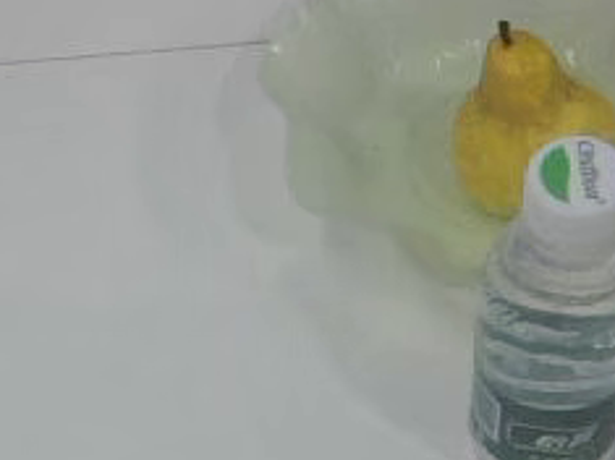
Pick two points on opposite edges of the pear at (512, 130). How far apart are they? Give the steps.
Real size ≈ 6.6 cm
Opposite edges: (464, 184), (566, 72)
Apparent size = sqrt((566 - 464)^2 + (184 - 72)^2) = 151 px
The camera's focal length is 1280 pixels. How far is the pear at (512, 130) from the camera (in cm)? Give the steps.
Distance from the camera = focal length * real size / apparent size = 1280 * 6.6 / 151 = 55.9 cm
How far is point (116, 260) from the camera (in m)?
0.583
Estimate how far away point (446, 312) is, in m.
0.564
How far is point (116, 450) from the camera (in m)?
0.531
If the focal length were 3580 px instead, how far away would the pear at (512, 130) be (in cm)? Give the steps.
Distance from the camera = focal length * real size / apparent size = 3580 * 6.6 / 151 = 156.5 cm
